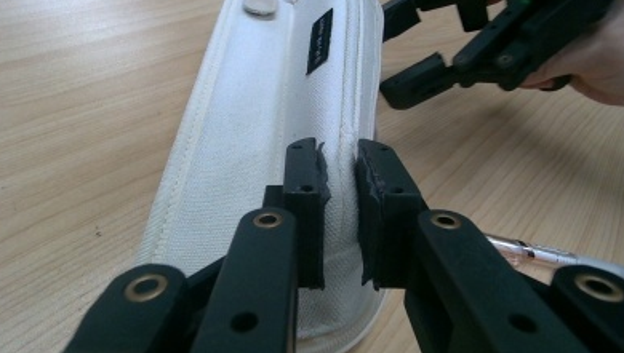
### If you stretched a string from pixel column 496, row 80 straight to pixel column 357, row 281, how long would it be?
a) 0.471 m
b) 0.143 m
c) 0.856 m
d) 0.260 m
b) 0.143 m

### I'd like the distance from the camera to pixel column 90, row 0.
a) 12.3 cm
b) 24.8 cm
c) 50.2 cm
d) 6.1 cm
b) 24.8 cm

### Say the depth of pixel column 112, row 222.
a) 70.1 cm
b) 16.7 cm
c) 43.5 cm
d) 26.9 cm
b) 16.7 cm

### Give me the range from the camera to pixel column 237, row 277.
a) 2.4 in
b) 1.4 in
a) 2.4 in

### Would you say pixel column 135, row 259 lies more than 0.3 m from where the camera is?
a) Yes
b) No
b) No

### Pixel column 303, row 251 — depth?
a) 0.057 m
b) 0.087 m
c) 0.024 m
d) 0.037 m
b) 0.087 m

